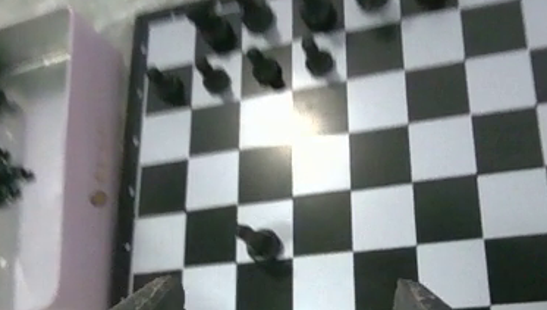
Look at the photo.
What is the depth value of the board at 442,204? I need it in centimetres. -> 30.5 centimetres
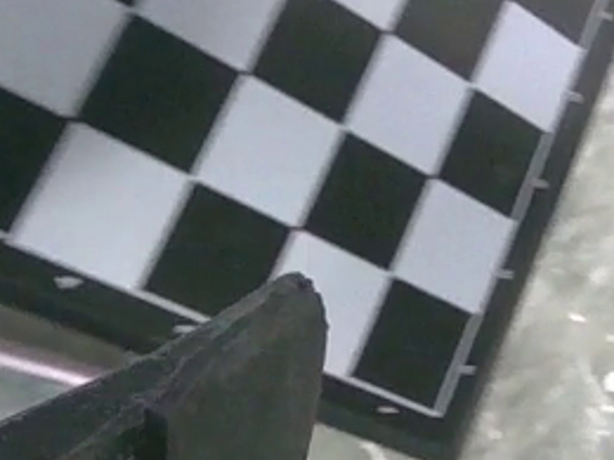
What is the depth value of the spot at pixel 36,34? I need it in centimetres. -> 26.7 centimetres
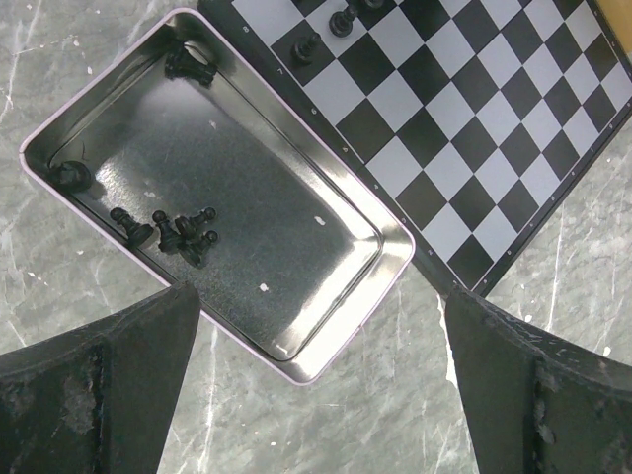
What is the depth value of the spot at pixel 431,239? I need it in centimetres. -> 30.7 centimetres
